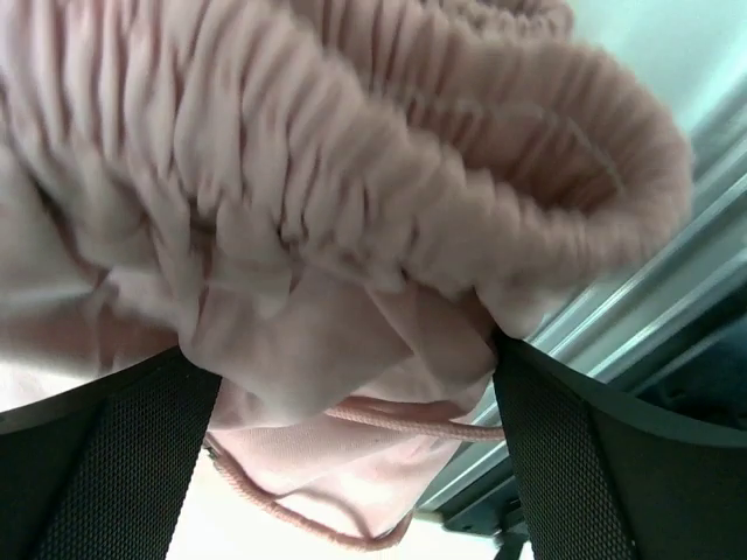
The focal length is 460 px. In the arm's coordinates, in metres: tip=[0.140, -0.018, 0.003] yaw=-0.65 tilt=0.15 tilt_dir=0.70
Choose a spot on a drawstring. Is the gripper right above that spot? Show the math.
Drawstring: pixel (397, 420)
Going straight down, the gripper lands at: (354, 337)
Error right in the image: about 0.012 m
Error up in the image: about 0.005 m (measured parallel to the ground, though from here the point appears below the landing spot)
Image right, in the arm's axes = (cos(yaw), sin(yaw)) = (cos(-0.65), sin(-0.65)) = (0.796, -0.605)
Image up, in the arm's axes = (-sin(yaw), cos(yaw)) = (0.605, 0.796)
Move = error right * image right + error up * image up = 0.012 * (0.796, -0.605) + 0.005 * (0.605, 0.796) = (0.013, -0.003) m
New position = tip + move = (0.140, -0.018) + (0.013, -0.003) = (0.153, -0.021) m
Length of the move = sqrt(0.013^2 + (-0.003)^2) = 0.013 m
Lined up (within 0.02 m)? 0.013 < 0.02, so yes
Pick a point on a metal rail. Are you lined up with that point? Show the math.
Metal rail: pixel (654, 315)
Going straight down, the gripper lands at: (354, 337)
Error right in the image: about 0.102 m
Error up in the image: about 0.002 m
Image right, in the arm's axes = (cos(yaw), sin(yaw)) = (cos(-0.65), sin(-0.65)) = (0.796, -0.605)
Image up, in the arm's axes = (-sin(yaw), cos(yaw)) = (0.605, 0.796)
Move = error right * image right + error up * image up = 0.102 * (0.796, -0.605) + 0.002 * (0.605, 0.796) = (0.082, -0.060) m
New position = tip + move = (0.140, -0.018) + (0.082, -0.060) = (0.222, -0.078) m
Length of the move = sqrt(0.082^2 + (-0.060)^2) = 0.102 m
Lined up (within 0.02 m)? 0.102 >= 0.02, so no
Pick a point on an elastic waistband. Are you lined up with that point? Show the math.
Elastic waistband: pixel (350, 175)
Going straight down, the gripper lands at: (354, 337)
Error right in the image: about 0.002 m
Error up in the image: about 0.074 m
Image right, in the arm's axes = (cos(yaw), sin(yaw)) = (cos(-0.65), sin(-0.65)) = (0.796, -0.605)
Image up, in the arm's axes = (-sin(yaw), cos(yaw)) = (0.605, 0.796)
Move = error right * image right + error up * image up = 0.002 * (0.796, -0.605) + 0.074 * (0.605, 0.796) = (0.046, 0.058) m
New position = tip + move = (0.140, -0.018) + (0.046, 0.058) = (0.186, 0.040) m
Length of the move = sqrt(0.046^2 + 0.058^2) = 0.074 m
Lined up (within 0.02 m)? 0.074 >= 0.02, so no
